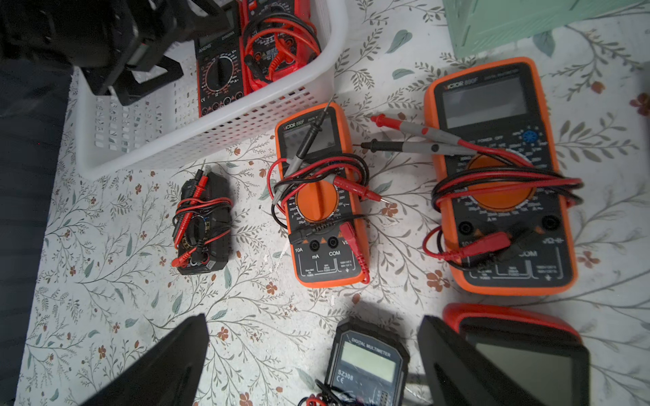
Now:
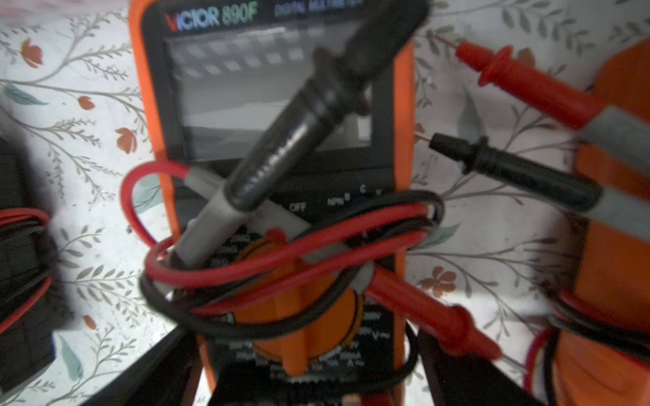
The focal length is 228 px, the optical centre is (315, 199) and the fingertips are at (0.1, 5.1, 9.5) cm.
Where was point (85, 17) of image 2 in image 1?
[254, 137]
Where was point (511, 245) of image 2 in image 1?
[418, 185]
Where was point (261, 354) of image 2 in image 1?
[307, 220]
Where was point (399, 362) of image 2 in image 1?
[352, 212]
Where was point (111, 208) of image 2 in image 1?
[254, 199]
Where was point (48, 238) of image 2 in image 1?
[229, 216]
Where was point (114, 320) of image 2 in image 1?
[248, 251]
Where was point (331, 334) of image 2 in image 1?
[329, 207]
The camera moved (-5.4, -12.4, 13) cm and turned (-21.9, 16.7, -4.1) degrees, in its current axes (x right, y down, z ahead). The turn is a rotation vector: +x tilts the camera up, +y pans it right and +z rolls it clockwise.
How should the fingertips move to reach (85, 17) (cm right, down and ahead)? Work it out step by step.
Match in image 1: (254, 137)
Lens distortion: small
Without the rotation = (254, 137) rotated by (21.9, -16.7, 4.1) degrees = (158, -4)
Disparity in x = 158 - 85 = 73 px
Pixels from centre = 158 - 315 = -157 px
Depth = (focal length · move right - pixels from centre · move ahead) / disparity = (228 · (-5.4) - (-157) · 13) / 73 = (-1231.2 - (-2041)) / 73 = 809.8 / 73 = 11.1 cm
Right of the camera ≈ -11.2 cm
Down from the camera ≈ -8.3 cm
Offset = (right, down, depth) - fingertips = (-11.2, -8.3, 11.1) - (0.1, 5.1, 9.5) = (-11.3, -13.4, 1.6) cm
Between the fingers? no
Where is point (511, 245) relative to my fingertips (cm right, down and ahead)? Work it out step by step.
Match in image 1: (418, 185)
Lens distortion: small
Without the rotation = (418, 185) rotated by (21.9, -16.7, 4.1) degrees = (354, 101)
Disparity in x = 354 - 511 = -157 px
Pixels from centre = 354 - 315 = 39 px
Depth = (focal length · move right - pixels from centre · move ahead) / disparity = (228 · (-5.4) - 39 · 13) / (-157) = (-1231.2 - 507) / (-157) = -1738.2 / (-157) = 11.1 cm
Right of the camera ≈ 9.6 cm
Down from the camera ≈ 2.1 cm
Offset = (right, down, depth) - fingertips = (9.6, 2.1, 11.1) - (0.1, 5.1, 9.5) = (9.5, -3.0, 1.6) cm
Between the fingers? no
